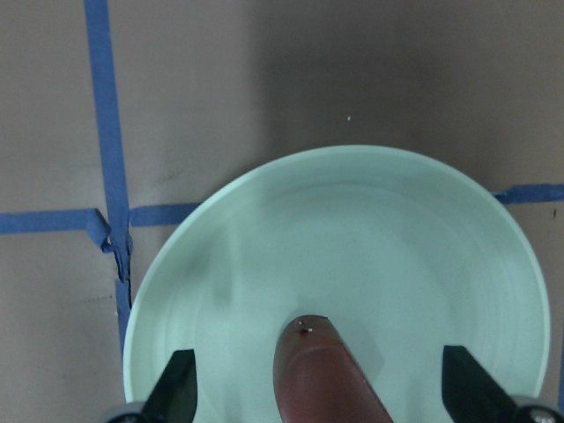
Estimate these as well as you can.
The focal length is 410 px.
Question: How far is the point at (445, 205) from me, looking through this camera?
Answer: 19.3 centimeters

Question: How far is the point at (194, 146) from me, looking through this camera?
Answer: 19.0 centimeters

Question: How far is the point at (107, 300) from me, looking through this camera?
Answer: 19.5 centimeters

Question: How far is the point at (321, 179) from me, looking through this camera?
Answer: 18.6 centimeters

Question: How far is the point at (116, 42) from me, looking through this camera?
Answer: 18.0 centimeters

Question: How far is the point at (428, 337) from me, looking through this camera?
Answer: 21.3 centimeters

